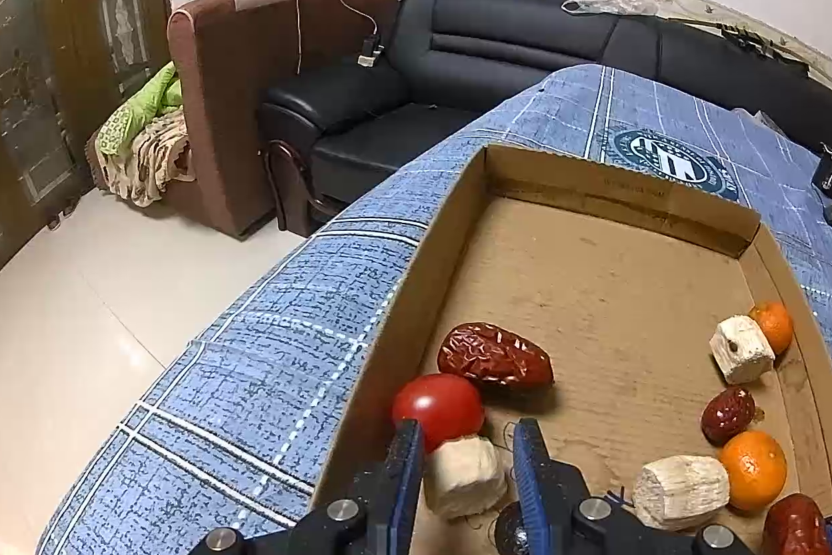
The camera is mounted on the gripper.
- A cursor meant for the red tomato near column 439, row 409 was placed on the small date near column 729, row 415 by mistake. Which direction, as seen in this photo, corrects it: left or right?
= left
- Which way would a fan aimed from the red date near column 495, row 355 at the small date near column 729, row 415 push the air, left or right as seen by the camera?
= right
